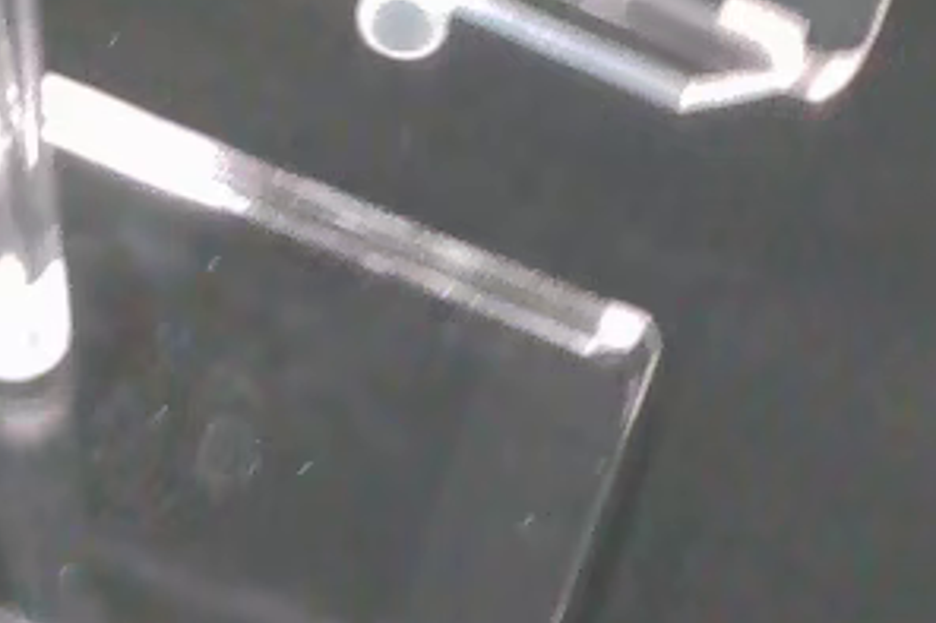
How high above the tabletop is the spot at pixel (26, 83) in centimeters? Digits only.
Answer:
7
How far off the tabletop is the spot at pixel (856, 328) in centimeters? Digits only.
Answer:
0
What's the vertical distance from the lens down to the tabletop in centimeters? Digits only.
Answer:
31
